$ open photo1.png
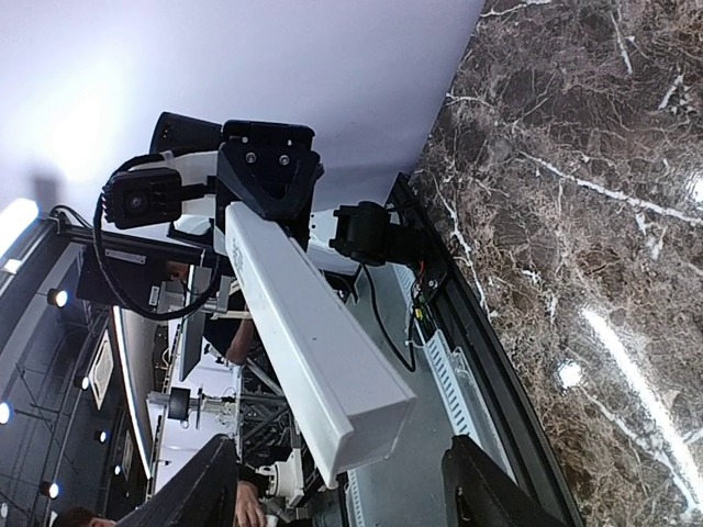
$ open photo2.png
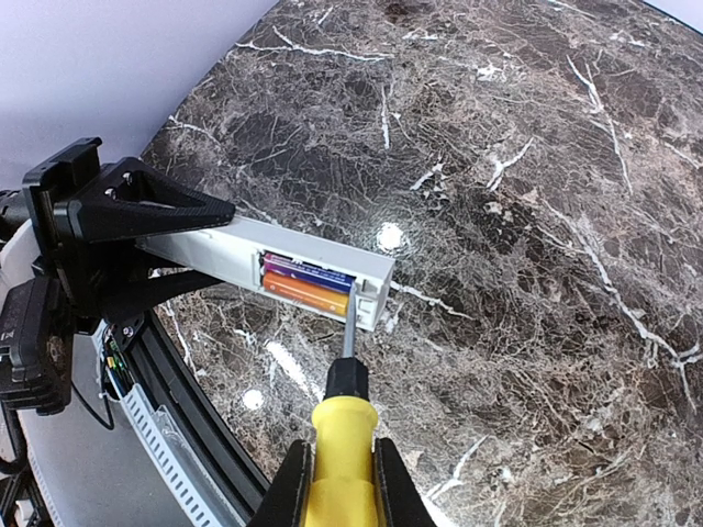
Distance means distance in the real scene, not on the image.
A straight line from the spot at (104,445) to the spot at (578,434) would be 2 feet long.
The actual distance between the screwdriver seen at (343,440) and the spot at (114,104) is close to 2 feet.
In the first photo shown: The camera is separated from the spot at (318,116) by 2 feet.
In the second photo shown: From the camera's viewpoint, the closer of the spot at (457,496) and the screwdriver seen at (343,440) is the screwdriver seen at (343,440).
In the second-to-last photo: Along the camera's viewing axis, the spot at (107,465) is 13 feet out.
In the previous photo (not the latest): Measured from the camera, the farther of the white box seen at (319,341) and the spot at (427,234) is the spot at (427,234).
